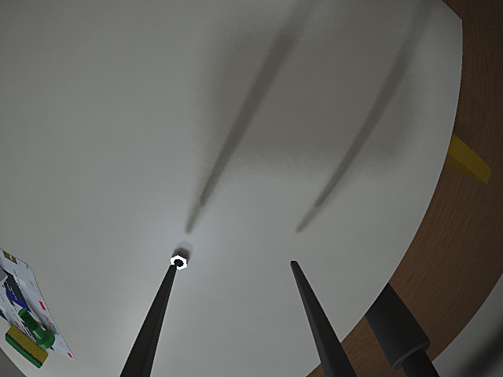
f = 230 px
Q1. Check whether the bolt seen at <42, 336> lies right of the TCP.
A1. Nope

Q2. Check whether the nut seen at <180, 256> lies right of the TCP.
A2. Nope

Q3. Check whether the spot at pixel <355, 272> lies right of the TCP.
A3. Yep

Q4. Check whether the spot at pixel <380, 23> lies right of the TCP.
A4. Yep

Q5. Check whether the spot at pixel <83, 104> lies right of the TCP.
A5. Nope

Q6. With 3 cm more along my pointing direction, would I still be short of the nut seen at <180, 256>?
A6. Nope

